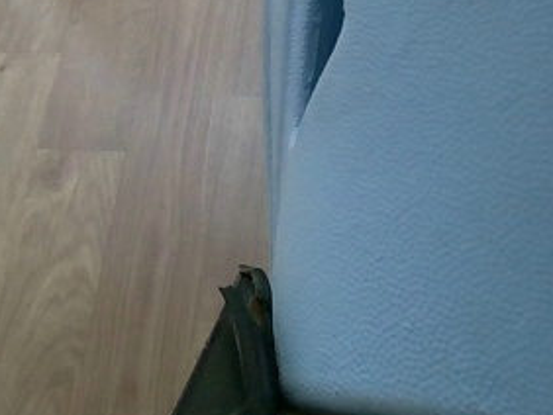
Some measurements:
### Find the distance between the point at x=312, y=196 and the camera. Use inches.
3.2 in

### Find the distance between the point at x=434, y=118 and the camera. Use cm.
7.0 cm

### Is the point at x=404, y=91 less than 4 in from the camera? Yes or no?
yes

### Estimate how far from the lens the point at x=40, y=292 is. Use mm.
685 mm

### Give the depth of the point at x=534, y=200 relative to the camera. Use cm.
6.6 cm

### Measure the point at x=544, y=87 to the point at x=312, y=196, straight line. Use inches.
1.0 in

